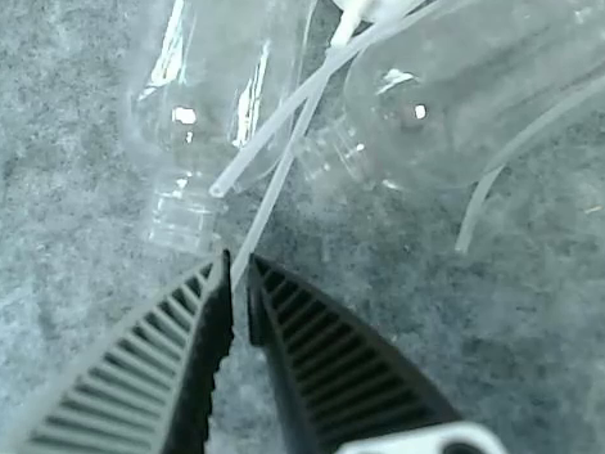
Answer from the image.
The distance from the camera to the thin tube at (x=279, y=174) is 0.162 m.
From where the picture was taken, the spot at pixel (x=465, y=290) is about 0.153 m away.
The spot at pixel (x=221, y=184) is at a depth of 0.162 m.
